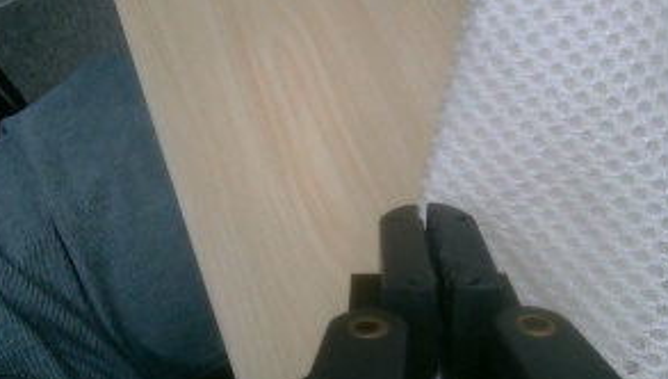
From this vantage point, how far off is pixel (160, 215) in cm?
It's roughly 27.9 centimeters from the lens.
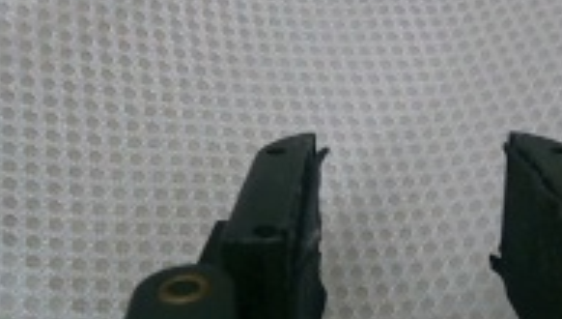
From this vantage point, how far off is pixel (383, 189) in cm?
It's roughly 12.7 centimeters from the lens.
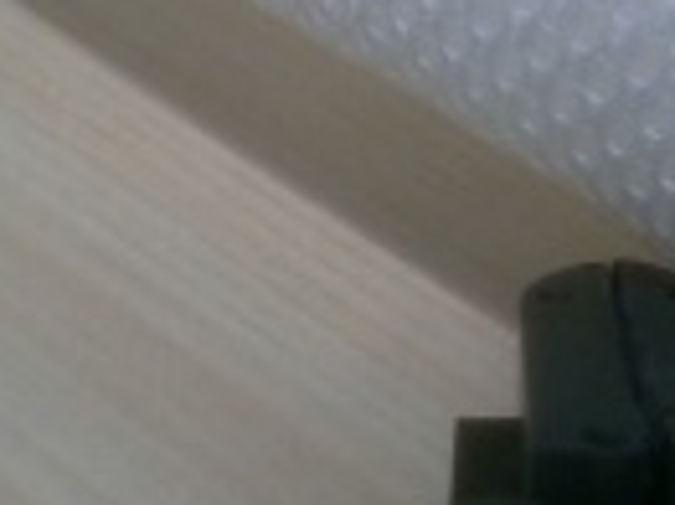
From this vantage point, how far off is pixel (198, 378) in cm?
It's roughly 13.9 centimeters from the lens.
